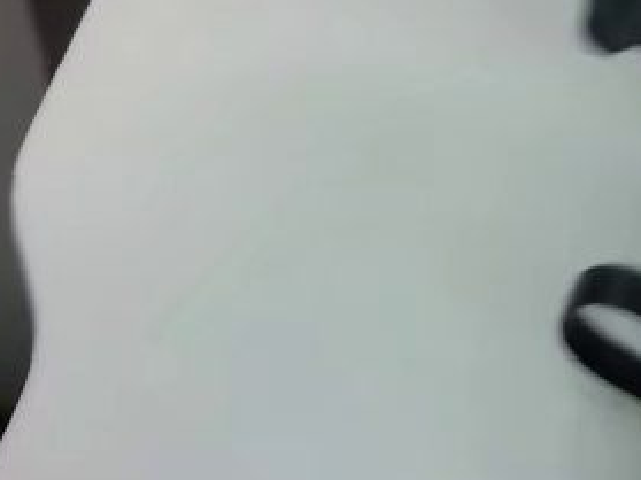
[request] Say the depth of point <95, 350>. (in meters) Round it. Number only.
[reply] 0.31
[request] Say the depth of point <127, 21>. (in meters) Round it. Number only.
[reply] 0.36
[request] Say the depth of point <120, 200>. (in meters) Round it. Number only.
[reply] 0.33
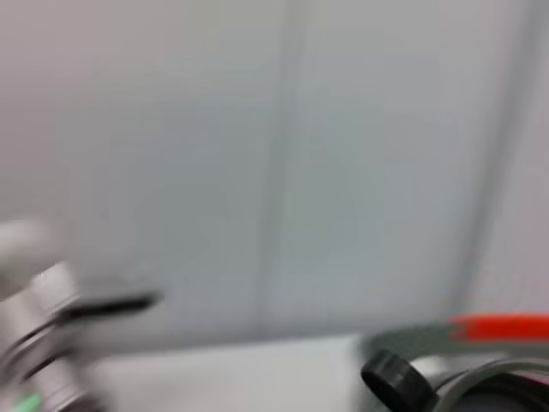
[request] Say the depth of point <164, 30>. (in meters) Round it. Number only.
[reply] 0.64
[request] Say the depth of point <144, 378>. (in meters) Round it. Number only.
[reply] 0.69
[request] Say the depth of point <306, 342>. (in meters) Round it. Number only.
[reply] 0.77
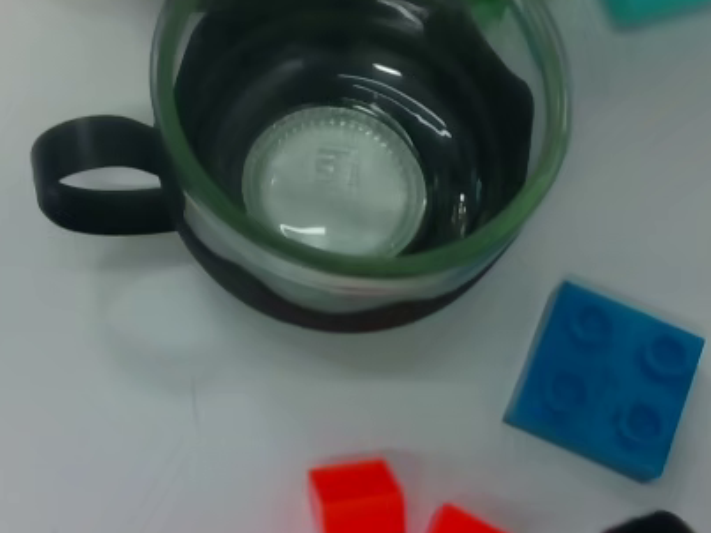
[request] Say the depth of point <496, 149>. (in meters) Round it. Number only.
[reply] 0.22
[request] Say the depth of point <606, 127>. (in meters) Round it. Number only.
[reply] 0.25
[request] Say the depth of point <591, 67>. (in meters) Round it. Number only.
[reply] 0.25
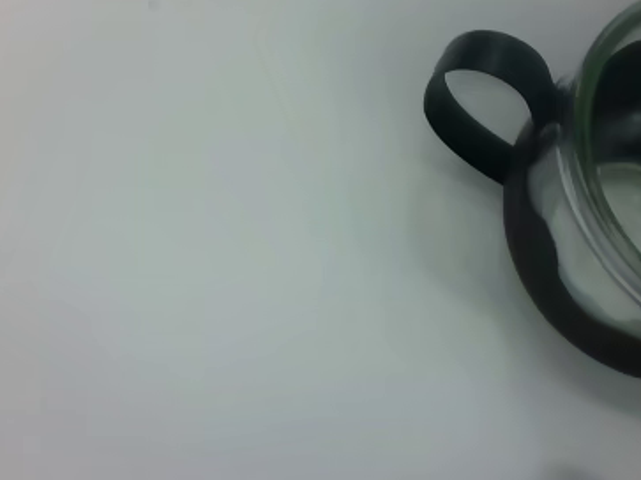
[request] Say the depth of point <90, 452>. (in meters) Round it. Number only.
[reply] 0.21
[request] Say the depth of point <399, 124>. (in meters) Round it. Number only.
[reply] 0.25
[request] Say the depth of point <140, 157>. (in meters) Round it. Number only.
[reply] 0.23
